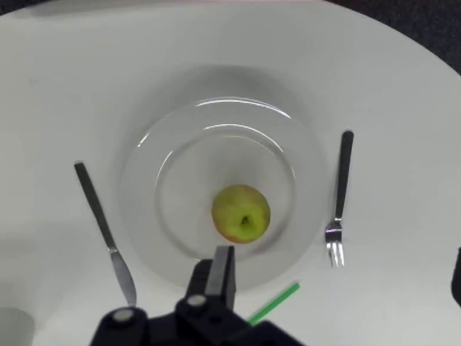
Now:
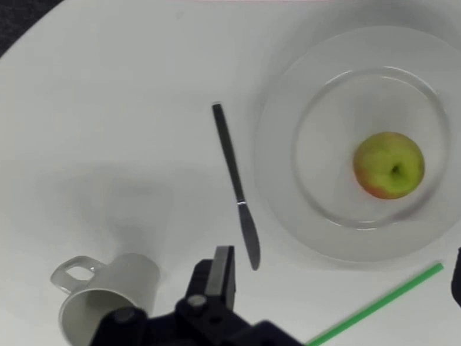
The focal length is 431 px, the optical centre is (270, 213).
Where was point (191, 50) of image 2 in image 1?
[46, 116]
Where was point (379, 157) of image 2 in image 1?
[230, 211]
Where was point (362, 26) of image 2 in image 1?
[210, 92]
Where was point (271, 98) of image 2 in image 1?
[131, 157]
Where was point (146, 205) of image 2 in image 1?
[14, 261]
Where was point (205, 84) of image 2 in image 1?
[64, 146]
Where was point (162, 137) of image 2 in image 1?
[24, 196]
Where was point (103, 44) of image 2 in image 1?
out of view
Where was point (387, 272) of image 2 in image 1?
[253, 296]
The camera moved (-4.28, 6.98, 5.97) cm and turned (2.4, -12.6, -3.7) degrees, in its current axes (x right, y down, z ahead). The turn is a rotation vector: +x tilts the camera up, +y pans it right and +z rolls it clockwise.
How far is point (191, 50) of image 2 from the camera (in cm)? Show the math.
In image 1: (46, 116)
Lens distortion: small
With the camera's turn undone = (46, 116) rotated by (-2.4, 12.6, 3.7) degrees = (162, 132)
Parallax in y = 132 − 50 = 82 px
Pixels from centre = 132 − 213 = -81 px
Depth = (focal length × move down − pixels from centre × move ahead) / parallax = (431 × 6.98 − (-81) × 5.97) / 82 = (3008.38 − (-483.57)) / 82 = 3491.95 / 82 = 42.6 cm
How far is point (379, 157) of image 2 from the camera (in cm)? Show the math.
In image 1: (230, 211)
Lens distortion: small
With the camera's turn undone = (230, 211) rotated by (-2.4, 12.6, 3.7) degrees = (325, 230)
Parallax in y = 230 − 157 = 73 px
Pixels from centre = 230 − 213 = 17 px
Depth = (focal length × move down − pixels from centre × move ahead) / parallax = (431 × 6.98 − 17 × 5.97) / 73 = (3008.38 − 101.49) / 73 = 2906.89 / 73 = 39.8 cm
